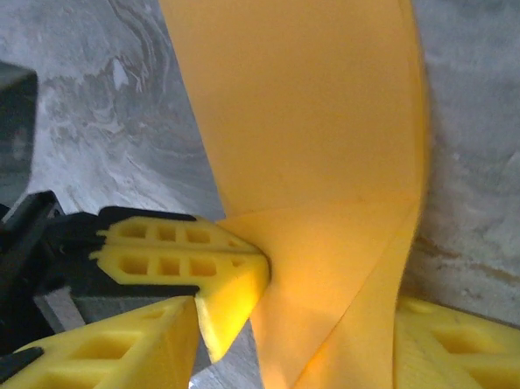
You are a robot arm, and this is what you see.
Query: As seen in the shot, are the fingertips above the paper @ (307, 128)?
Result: No
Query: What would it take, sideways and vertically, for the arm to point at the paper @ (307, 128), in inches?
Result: Right 0.3 in, up 1.6 in
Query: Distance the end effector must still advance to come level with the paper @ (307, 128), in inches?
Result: 1.6 in
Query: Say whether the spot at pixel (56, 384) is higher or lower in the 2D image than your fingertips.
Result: Lower
